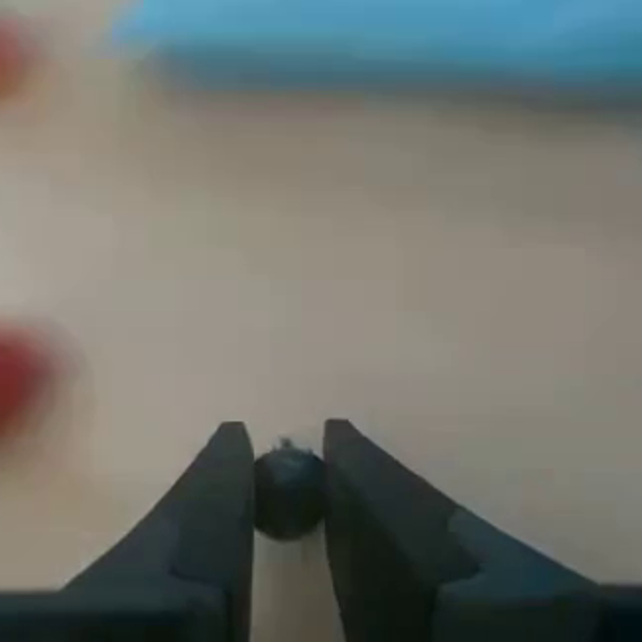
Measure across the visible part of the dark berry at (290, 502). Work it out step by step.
True span ≈ 1.6 cm
Opposite edges: (290, 442), (290, 540)
Span in pixels = 540 - 442 = 98 px
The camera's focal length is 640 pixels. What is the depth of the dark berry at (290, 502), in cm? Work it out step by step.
Distance = focal length × true span / span in pixels = 640 × 1.6 / 98 = 10.4 cm
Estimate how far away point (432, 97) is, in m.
0.135
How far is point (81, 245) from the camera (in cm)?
16.2
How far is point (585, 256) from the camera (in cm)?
11.1
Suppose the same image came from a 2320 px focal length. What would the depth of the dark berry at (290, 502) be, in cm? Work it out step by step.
Distance = focal length × true span / span in pixels = 2320 × 1.6 / 98 = 37.9 cm
